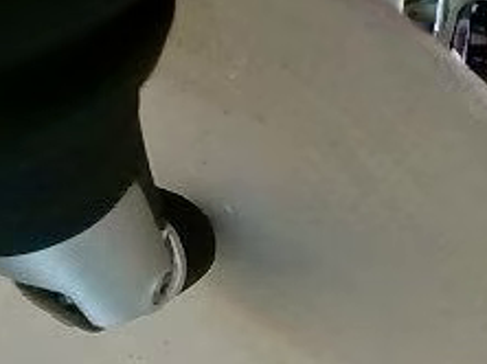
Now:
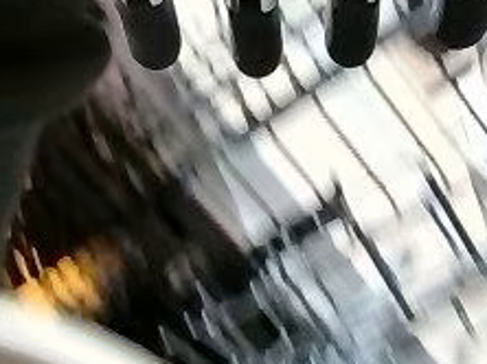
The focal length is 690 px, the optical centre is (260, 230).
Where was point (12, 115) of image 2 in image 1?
on the gripper
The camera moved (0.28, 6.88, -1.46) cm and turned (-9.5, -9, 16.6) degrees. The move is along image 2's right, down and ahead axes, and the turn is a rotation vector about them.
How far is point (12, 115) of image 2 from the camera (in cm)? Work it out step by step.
Match in image 1: it moves with the camera, so can't triangulate
Estimated depth ~ 6.0 cm
